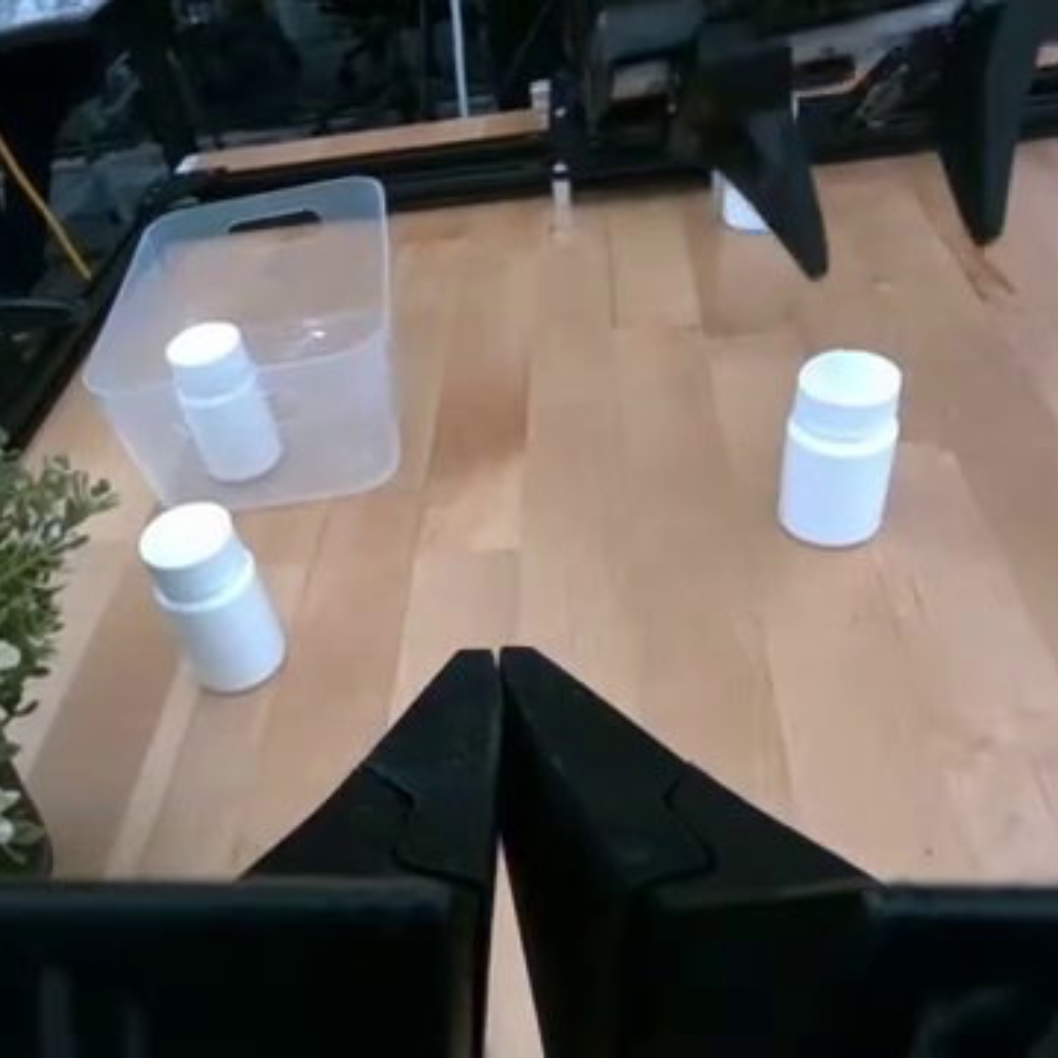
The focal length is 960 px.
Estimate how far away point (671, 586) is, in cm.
38.3
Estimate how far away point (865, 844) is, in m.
0.289
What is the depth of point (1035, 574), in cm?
35.4
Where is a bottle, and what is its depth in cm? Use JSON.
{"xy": [204, 571], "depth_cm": 34.6}
